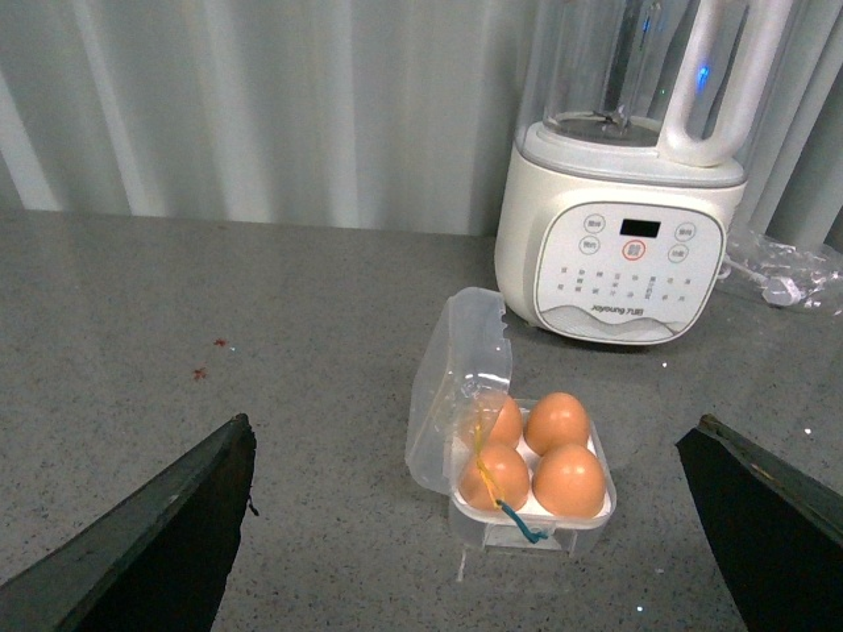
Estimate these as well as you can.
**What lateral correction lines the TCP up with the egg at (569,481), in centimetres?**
Probably 7.7 centimetres right.

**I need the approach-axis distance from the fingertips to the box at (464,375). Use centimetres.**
Roughly 12.7 centimetres ahead of the tips.

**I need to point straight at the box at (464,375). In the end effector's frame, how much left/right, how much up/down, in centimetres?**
You'd move 1.2 centimetres right and 7.7 centimetres down.

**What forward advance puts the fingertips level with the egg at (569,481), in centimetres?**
That'd be 13.9 centimetres.

